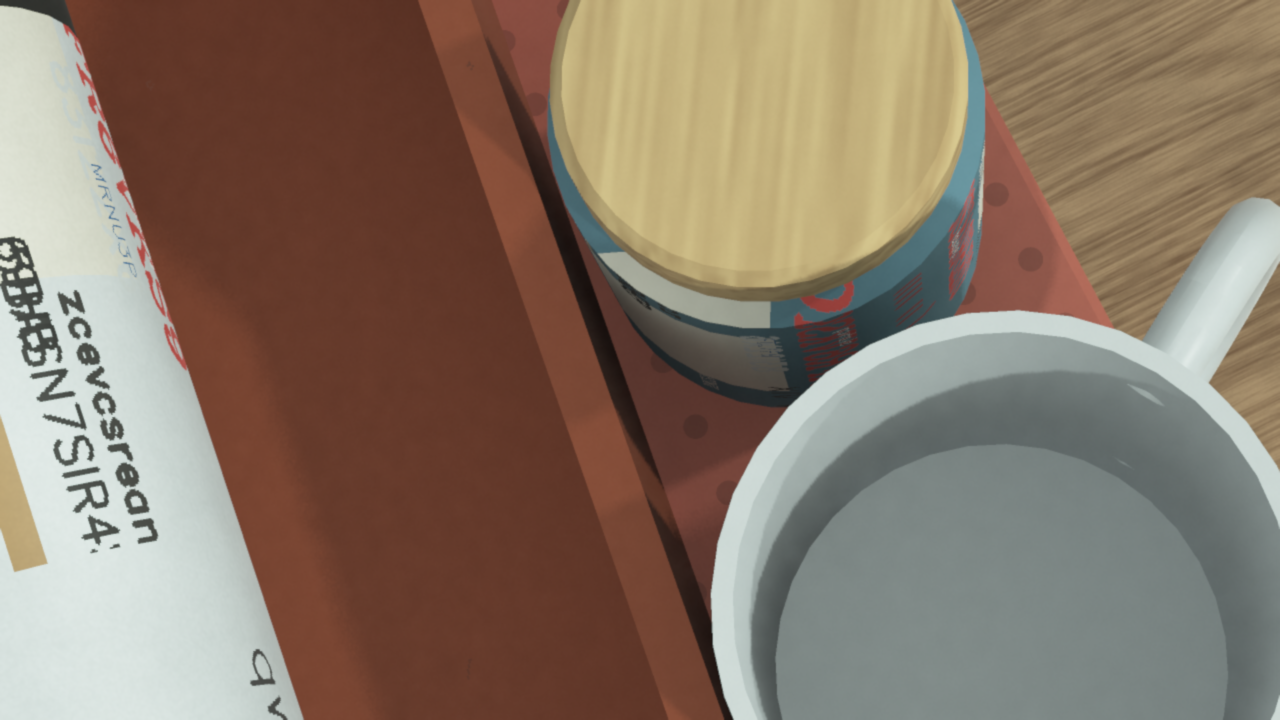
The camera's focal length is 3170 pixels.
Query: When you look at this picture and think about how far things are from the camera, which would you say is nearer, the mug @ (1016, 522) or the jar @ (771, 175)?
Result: the jar
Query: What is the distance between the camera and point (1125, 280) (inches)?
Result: 46.2 in
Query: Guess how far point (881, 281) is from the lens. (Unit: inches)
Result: 18.6 in
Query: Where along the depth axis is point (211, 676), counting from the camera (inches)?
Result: 17.2 in
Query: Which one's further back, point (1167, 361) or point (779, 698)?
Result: point (779, 698)
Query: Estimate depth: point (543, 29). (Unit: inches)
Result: 22.4 in
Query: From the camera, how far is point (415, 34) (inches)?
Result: 22.4 in
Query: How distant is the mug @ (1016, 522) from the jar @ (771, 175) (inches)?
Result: 4.3 in
